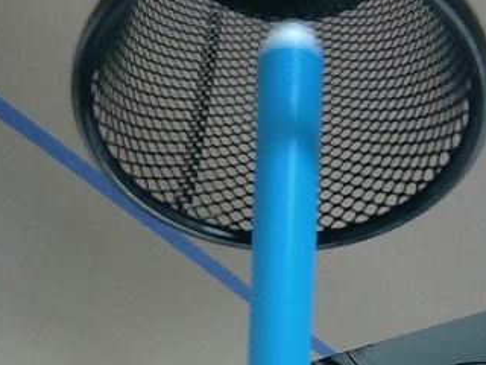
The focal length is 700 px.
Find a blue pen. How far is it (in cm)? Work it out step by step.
Location: (281, 253)
Opposite edges: (252, 280), (314, 283)
Apparent span = sqrt((314 - 252)^2 + (283 - 280)^2) = 62 px
True span ≈ 1.2 cm
Depth = focal length * true span / apparent span = 700 * 1.2 / 62 = 13.5 cm
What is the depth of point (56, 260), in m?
0.376
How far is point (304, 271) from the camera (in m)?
0.136
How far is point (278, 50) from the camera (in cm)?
14.1
